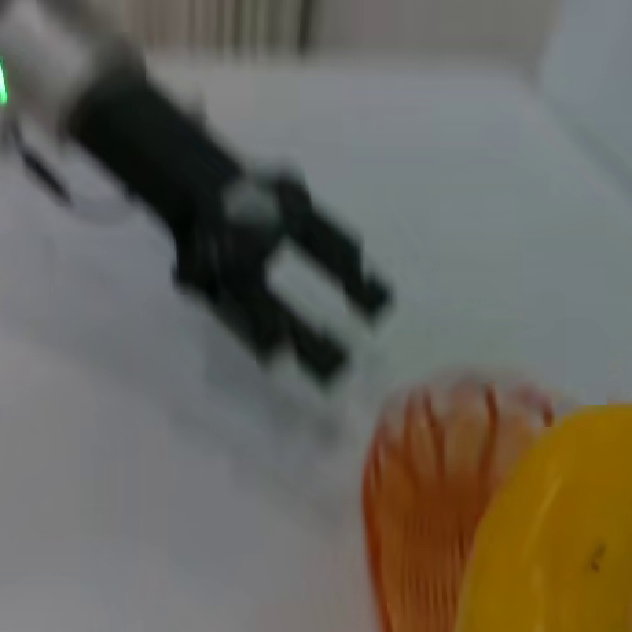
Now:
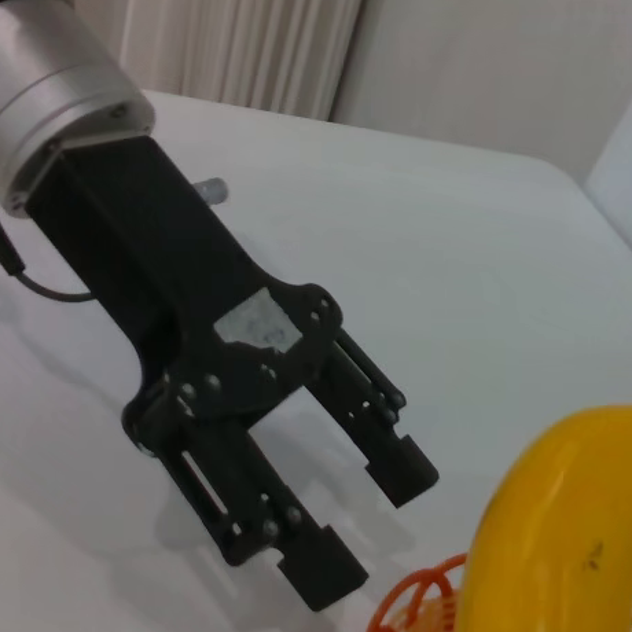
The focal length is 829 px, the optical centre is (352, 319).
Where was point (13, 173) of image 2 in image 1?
[59, 121]
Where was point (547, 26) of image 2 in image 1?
out of view
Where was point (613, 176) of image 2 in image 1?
[554, 70]
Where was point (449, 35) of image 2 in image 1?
out of view
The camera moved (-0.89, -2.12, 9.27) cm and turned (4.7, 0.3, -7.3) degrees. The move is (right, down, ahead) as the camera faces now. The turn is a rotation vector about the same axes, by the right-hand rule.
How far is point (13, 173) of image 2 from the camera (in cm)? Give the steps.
Match in image 1: (59, 121)
Lens distortion: small
Corrected for the turn = (59, 121) rotated by (-4.7, -0.3, 7.3) degrees = (82, 156)
Shift in x = 82 - 13 = 69 px
Pixels from centre = 82 - 352 = -270 px
Depth = (focal length * move right - pixels from centre * move ahead) / shift = (829 * (-0.89) - (-270) * 9.27) / 69 = (-737.81 - (-2502.9)) / 69 = 1765.09 / 69 = 25.6 cm
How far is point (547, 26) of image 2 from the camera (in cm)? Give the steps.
Match in image 1: out of view, so can't triangulate
Estimated depth: about 119.5 cm
